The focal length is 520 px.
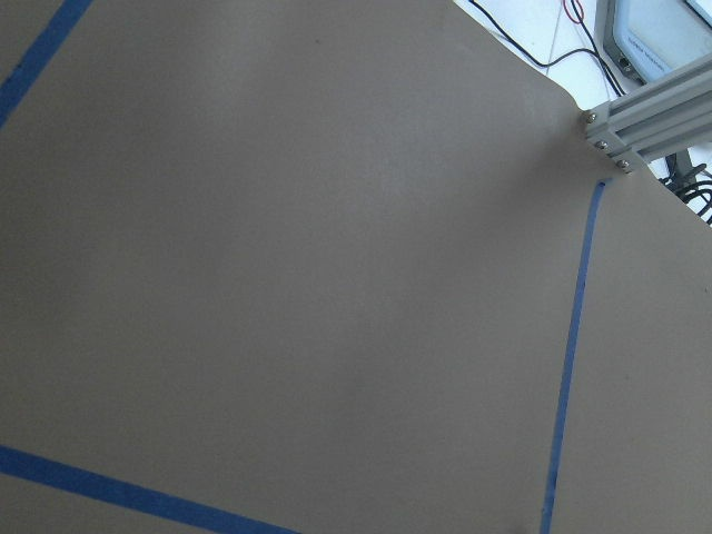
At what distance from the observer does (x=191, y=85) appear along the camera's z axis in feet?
0.95

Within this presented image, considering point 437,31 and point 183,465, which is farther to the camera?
point 437,31

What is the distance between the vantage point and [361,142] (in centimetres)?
34.1

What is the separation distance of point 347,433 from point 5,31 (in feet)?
0.88

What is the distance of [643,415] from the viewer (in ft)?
1.43

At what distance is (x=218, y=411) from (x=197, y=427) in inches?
0.50

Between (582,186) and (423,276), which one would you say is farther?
(582,186)

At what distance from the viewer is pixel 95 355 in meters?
0.24

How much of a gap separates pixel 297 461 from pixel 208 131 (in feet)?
0.61

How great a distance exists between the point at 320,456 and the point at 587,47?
66.5 cm

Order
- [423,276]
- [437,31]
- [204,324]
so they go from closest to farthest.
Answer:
[204,324] < [423,276] < [437,31]

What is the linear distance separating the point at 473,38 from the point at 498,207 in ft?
0.47

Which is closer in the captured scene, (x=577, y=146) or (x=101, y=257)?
(x=101, y=257)

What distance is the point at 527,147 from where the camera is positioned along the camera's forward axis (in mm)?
428

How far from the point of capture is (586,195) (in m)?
0.46

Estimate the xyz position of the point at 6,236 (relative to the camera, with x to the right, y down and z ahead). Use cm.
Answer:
(-15.7, -1.5, 23.0)

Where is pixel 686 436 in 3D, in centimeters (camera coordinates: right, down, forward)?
(29.6, 14.9, 46.1)

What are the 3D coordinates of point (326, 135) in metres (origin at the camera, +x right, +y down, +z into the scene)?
(-0.019, -0.086, 0.329)

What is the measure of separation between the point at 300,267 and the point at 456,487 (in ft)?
0.56

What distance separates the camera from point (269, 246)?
29.5 centimetres

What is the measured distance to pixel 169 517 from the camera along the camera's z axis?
9.55 inches

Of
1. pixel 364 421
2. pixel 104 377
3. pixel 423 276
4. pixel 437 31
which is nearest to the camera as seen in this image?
pixel 104 377

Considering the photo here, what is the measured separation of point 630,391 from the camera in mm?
434
